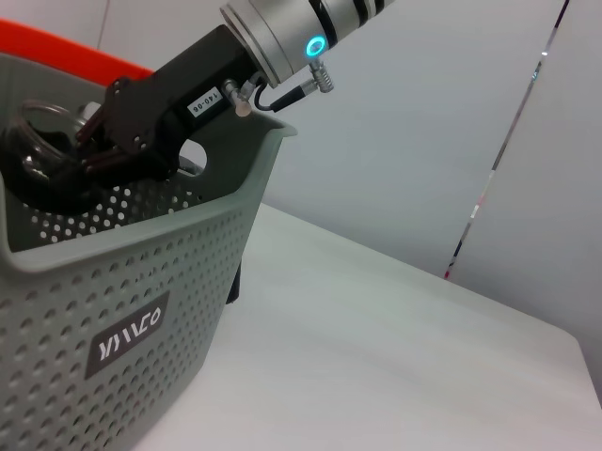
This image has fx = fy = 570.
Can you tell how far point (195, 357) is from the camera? Approx. 37.7 cm
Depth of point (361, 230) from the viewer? Approx. 92.5 cm
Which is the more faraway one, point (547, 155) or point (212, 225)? Point (547, 155)
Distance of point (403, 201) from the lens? Approx. 89.6 cm
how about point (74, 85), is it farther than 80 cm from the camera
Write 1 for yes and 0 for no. 0
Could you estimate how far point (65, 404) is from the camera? Approx. 22.7 cm
